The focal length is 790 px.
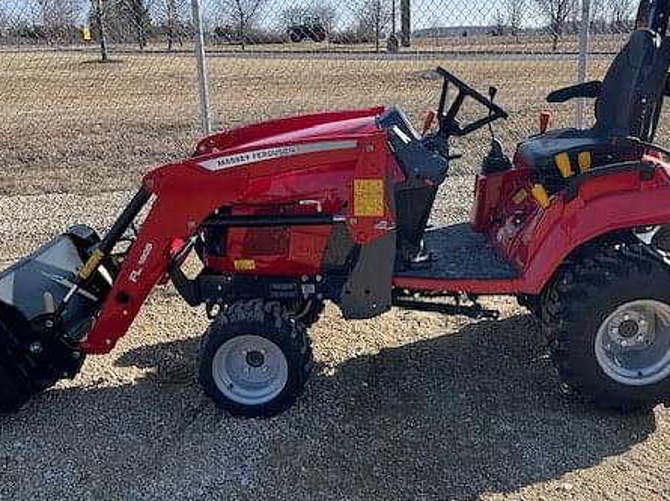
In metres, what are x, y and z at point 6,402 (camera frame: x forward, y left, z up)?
(3.62, 1.46, -0.68)

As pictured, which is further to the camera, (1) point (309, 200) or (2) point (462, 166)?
(2) point (462, 166)

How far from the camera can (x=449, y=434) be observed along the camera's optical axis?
3.44 m

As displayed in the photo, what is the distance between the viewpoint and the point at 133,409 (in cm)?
379

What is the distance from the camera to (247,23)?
8.25m

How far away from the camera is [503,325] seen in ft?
14.8

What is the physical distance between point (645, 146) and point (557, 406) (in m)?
1.28

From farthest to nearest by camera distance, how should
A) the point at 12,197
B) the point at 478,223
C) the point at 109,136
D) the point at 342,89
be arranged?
the point at 342,89 → the point at 109,136 → the point at 12,197 → the point at 478,223

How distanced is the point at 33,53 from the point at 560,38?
7340 millimetres

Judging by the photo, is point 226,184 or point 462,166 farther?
point 462,166

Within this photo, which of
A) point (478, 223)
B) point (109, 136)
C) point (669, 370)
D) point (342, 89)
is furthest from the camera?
point (342, 89)

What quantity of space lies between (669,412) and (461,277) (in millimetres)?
1130

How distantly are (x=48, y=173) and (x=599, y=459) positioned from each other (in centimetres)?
786

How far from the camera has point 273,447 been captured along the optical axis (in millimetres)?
3393

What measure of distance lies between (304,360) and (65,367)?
1163 millimetres

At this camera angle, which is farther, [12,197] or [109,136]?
[109,136]

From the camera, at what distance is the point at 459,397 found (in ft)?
12.3

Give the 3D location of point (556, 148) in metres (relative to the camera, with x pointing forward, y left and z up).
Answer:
(3.73, -1.06, 0.49)

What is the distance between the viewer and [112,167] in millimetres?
9721

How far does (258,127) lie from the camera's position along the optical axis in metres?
4.01

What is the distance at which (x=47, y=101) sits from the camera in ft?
52.1

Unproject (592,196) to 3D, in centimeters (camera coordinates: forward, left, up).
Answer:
(343, -114, 24)

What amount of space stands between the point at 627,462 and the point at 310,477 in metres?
1.29
